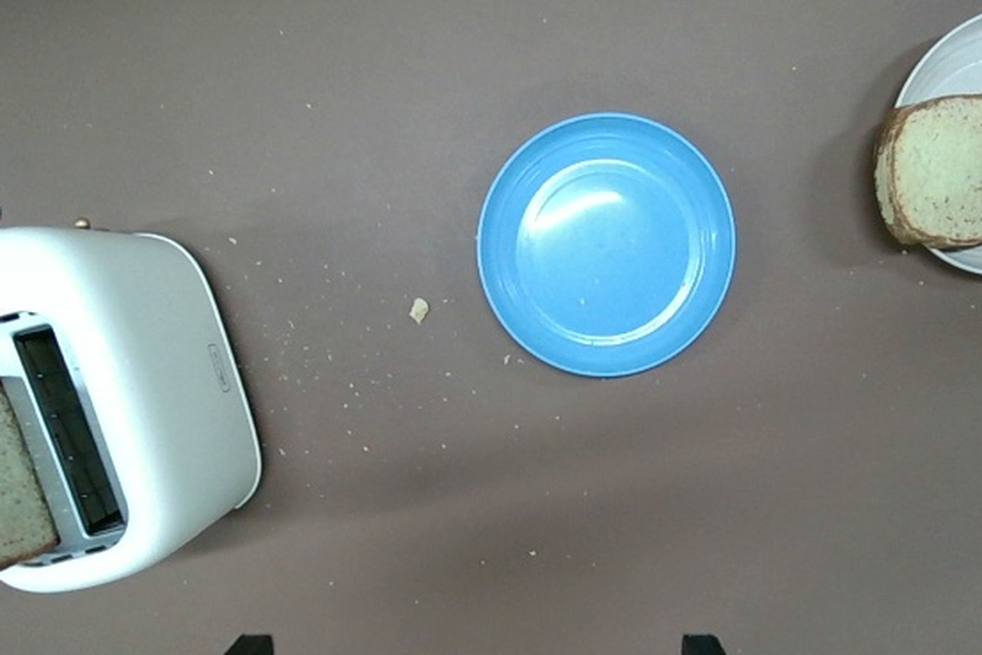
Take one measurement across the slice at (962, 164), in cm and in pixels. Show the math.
Real size: about 11.0 cm
Edges: (962, 94), (962, 245)
Size in pixels = 245 - 94 = 151 px
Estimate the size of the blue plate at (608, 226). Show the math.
Real size: about 19.9 cm
Edges: (606, 114), (606, 375)
Size in pixels = 375 - 114 = 261 px
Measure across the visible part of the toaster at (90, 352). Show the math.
Real size: about 21.0 cm
Edges: (60, 229), (142, 567)
Size in pixels = sqrt((142 - 60)^2 + (567 - 229)^2) = 348 px
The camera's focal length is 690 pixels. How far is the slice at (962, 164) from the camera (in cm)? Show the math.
Depth = focal length * real size / size in pixels = 690 * 11.0 / 151 = 50.3 cm
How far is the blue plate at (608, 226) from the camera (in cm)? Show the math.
Depth = focal length * real size / size in pixels = 690 * 19.9 / 261 = 52.6 cm
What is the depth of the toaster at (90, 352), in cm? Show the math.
Depth = focal length * real size / size in pixels = 690 * 21.0 / 348 = 41.6 cm
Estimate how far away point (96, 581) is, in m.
0.42
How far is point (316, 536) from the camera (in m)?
0.58
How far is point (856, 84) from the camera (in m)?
0.53
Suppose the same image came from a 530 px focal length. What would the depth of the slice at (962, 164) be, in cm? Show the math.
Depth = focal length * real size / size in pixels = 530 * 11.0 / 151 = 38.6 cm
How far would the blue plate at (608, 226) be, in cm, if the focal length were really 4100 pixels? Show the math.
Depth = focal length * real size / size in pixels = 4100 * 19.9 / 261 = 312.6 cm
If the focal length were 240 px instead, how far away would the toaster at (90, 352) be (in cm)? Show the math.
Depth = focal length * real size / size in pixels = 240 * 21.0 / 348 = 14.5 cm
